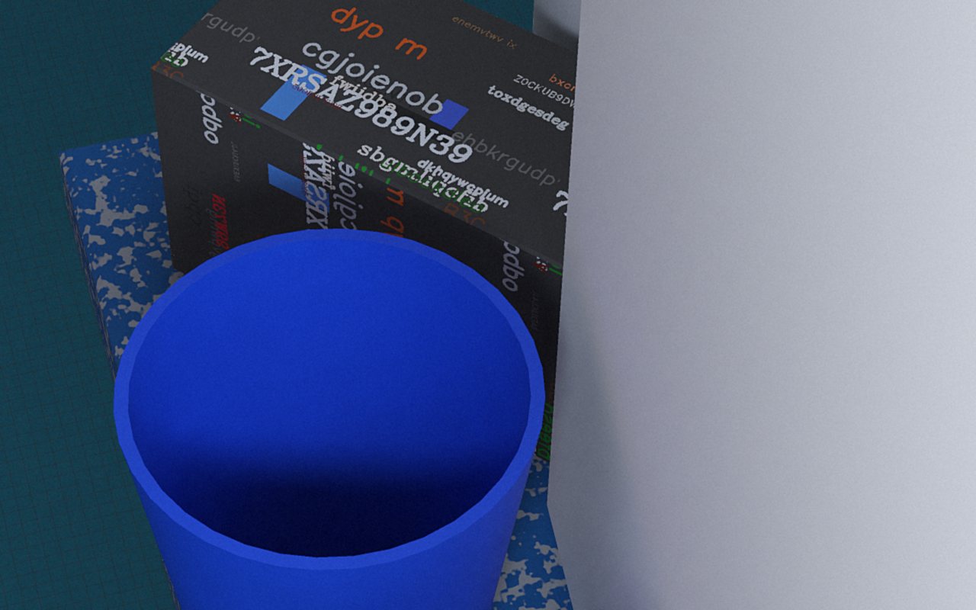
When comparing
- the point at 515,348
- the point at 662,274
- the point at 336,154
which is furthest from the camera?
the point at 336,154

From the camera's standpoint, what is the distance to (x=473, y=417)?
584mm

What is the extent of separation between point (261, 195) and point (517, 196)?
7.4 cm

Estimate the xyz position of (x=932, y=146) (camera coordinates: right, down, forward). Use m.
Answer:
(0.054, -0.019, 0.310)

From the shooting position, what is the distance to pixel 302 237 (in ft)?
1.87

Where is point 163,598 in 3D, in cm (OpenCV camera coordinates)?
(-18.9, 17.2, 149.9)

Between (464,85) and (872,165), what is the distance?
313 mm

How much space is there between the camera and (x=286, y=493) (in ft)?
2.04

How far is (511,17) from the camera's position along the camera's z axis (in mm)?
1815

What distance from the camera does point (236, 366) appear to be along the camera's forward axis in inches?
23.03

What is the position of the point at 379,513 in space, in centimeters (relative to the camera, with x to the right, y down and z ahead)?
(-2.7, 5.1, 62.8)

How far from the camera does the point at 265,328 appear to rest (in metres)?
0.58

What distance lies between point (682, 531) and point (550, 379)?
0.15 m

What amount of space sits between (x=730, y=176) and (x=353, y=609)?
0.16 meters

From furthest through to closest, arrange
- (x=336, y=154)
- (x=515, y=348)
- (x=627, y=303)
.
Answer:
1. (x=336, y=154)
2. (x=515, y=348)
3. (x=627, y=303)

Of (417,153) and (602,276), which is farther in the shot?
(417,153)

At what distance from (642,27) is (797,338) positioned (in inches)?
3.89

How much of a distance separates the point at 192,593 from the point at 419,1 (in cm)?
18.4

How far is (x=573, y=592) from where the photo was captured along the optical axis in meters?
0.63

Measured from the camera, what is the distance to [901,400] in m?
0.34

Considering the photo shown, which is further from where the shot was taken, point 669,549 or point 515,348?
point 515,348

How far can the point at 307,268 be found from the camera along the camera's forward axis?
57.4cm
